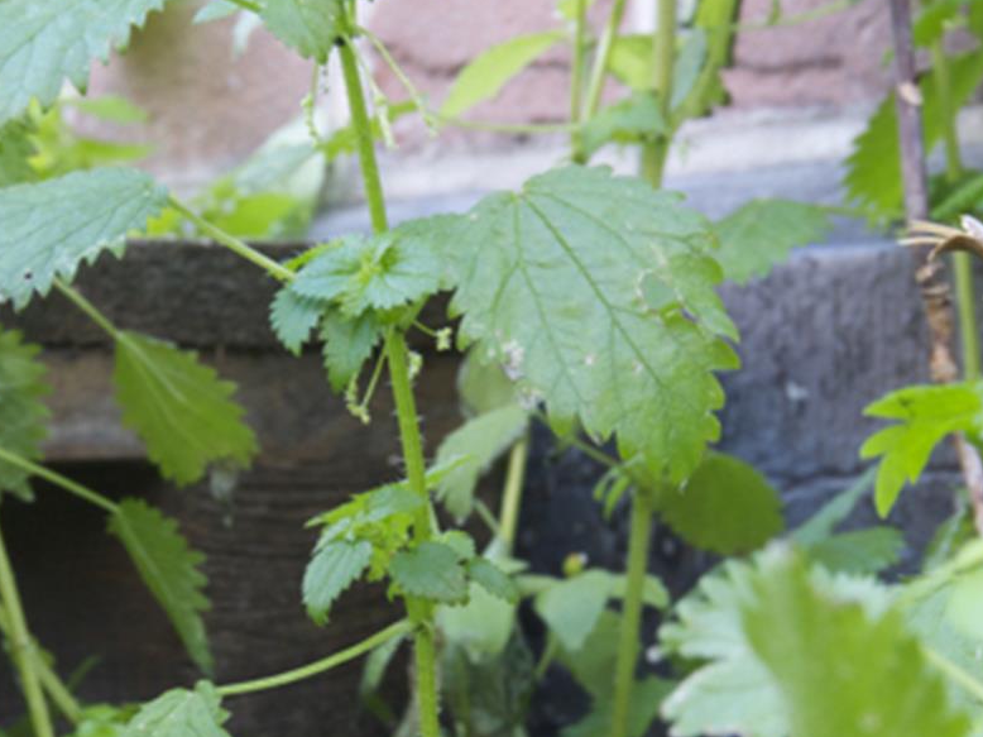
Operator: Tell me the distance from the camera to the green nettle leaf seen at x=597, y=309.
[a] 0.344 m
[b] 0.234 m
[c] 0.507 m
[d] 0.746 m
Robot: d
Operator: Seen from the camera, which is farther off, the spot at x=623, y=310 or the spot at x=119, y=286?
[a] the spot at x=119, y=286
[b] the spot at x=623, y=310
Robot: a
Operator: What's the distance from my viewpoint to the spot at x=689, y=257?
[a] 1.626 m
[b] 0.349 m
[c] 0.753 m
[d] 0.161 m
Robot: c
